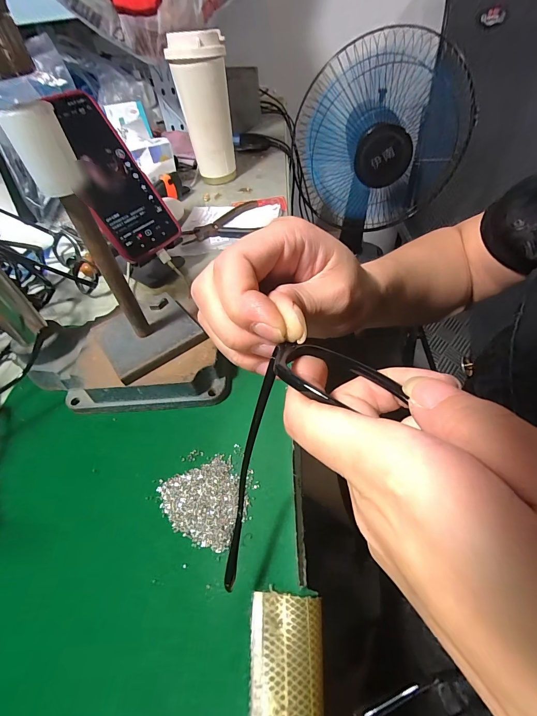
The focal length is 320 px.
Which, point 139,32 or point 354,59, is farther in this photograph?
point 354,59

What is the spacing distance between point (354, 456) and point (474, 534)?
0.032m

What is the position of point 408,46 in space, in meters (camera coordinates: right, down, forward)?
(0.233, -0.517, 0.534)

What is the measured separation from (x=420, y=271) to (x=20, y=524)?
364 millimetres

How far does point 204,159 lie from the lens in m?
0.555

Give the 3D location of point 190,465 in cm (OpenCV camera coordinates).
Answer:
(-6.1, 8.4, 25.2)

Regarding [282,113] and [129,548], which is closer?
[129,548]

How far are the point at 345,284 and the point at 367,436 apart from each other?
3.64 inches

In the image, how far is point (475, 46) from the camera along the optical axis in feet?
2.438

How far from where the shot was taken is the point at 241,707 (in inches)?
6.66

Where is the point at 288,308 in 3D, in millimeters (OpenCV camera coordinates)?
(8, -20, 131)

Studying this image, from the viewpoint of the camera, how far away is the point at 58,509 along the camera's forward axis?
0.240 metres

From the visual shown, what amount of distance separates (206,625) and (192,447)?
0.374 ft

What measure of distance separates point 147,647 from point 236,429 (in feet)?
0.465

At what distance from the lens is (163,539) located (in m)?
0.222

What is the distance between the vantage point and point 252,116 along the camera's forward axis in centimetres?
73.1

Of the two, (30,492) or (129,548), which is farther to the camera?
(30,492)

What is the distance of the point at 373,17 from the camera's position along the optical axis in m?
0.904

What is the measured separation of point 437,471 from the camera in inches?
3.04

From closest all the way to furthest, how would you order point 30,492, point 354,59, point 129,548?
point 129,548 < point 30,492 < point 354,59

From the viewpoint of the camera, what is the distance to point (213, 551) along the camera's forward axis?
0.701 feet

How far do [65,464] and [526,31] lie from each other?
1.229 m

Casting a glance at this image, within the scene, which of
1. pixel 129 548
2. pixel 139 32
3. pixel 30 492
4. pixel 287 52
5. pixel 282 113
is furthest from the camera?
pixel 287 52
